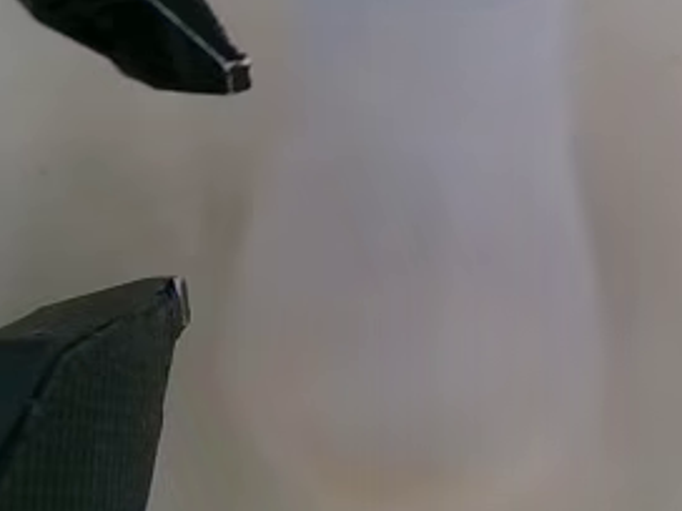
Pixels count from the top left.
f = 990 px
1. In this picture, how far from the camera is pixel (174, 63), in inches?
6.7 in
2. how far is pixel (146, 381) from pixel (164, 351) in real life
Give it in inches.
0.3 in
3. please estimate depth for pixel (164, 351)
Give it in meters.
0.101 m
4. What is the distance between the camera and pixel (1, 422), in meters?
0.069 m
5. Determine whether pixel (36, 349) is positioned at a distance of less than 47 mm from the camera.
nope
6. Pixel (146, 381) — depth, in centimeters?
9.4 cm
